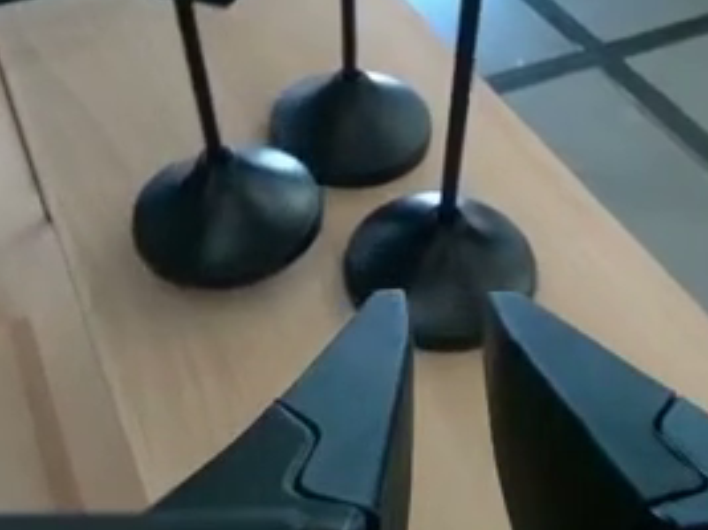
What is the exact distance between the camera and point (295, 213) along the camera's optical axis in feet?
1.026

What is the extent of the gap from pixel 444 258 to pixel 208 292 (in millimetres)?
83

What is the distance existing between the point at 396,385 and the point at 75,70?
0.351m

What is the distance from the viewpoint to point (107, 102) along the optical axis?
0.376m

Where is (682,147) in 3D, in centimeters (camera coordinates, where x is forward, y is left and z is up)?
(186.3, -72.8, 26.1)

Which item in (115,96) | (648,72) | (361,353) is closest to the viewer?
(361,353)

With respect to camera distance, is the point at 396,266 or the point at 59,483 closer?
the point at 396,266

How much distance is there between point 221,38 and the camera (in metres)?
0.409

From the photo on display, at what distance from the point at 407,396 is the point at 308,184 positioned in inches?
9.64

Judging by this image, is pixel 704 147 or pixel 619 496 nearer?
pixel 619 496

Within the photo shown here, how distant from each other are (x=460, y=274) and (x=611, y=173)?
5.296 ft

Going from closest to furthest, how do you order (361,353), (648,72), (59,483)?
(361,353) < (59,483) < (648,72)

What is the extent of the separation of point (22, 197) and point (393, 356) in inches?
20.00

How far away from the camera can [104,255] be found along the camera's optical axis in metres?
0.318

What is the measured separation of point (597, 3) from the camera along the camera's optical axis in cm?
225.2

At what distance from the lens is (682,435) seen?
2.72 inches

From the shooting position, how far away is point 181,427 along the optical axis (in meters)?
0.271

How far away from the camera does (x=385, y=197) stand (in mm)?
337

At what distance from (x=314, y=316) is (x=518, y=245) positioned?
7.7 cm

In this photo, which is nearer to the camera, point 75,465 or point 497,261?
point 497,261

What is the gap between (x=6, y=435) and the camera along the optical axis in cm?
43.5

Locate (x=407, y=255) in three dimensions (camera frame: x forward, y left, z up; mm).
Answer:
(295, -18, 4)

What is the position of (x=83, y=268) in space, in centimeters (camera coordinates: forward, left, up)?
(31.3, 9.6, -0.1)
